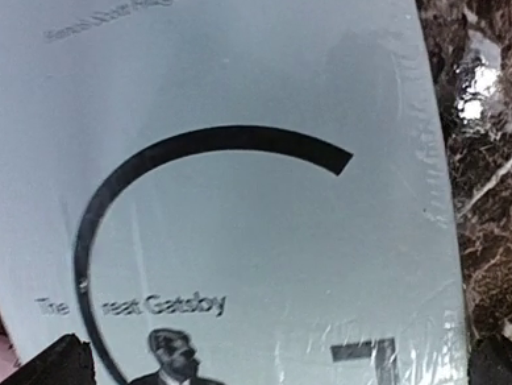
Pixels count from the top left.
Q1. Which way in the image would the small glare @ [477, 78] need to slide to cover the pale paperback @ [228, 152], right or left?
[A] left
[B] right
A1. A

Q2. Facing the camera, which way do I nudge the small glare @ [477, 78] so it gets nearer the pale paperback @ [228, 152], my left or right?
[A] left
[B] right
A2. B

